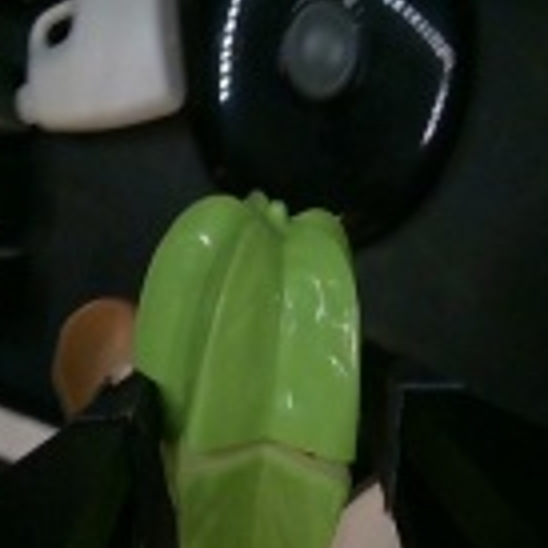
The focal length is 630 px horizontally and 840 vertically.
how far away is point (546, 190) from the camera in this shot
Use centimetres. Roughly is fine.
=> 26 centimetres
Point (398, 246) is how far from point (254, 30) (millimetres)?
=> 89 millimetres
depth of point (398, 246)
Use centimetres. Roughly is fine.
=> 27 centimetres
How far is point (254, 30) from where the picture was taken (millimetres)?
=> 256 millimetres
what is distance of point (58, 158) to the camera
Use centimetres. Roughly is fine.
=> 28 centimetres
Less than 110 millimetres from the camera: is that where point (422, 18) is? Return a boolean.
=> False
